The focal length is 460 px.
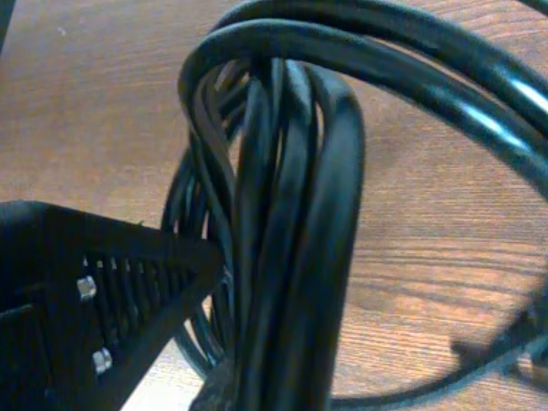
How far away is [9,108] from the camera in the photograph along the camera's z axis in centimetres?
48.5

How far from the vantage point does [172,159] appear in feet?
1.204

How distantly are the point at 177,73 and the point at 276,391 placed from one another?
36.0 cm

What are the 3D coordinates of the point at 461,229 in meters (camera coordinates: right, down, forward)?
(0.106, 0.014, 0.264)

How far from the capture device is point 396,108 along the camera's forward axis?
0.984ft

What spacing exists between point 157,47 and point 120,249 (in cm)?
32.5

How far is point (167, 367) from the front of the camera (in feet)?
1.047

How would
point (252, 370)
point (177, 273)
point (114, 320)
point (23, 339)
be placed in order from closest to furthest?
point (252, 370) → point (23, 339) → point (114, 320) → point (177, 273)

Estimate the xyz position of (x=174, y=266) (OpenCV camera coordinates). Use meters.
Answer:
(-0.033, 0.020, 0.151)

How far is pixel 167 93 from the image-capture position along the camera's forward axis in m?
0.389

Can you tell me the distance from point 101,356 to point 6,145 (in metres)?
0.431

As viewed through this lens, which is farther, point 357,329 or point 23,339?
point 357,329

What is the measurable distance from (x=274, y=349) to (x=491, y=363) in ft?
0.690

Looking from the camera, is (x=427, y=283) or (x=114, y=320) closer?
(x=114, y=320)

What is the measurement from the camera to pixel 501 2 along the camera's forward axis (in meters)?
0.289

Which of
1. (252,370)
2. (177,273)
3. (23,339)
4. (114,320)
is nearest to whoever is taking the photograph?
(252,370)

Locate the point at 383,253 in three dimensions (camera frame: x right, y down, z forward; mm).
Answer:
(65, 29, 279)

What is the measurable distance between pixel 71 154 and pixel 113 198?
7.6 cm

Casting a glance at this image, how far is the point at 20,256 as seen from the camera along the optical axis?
0.101 meters

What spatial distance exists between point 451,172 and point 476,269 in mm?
58

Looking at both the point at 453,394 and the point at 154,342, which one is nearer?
the point at 154,342

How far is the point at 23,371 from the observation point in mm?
98

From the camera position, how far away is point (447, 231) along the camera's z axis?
0.267 m
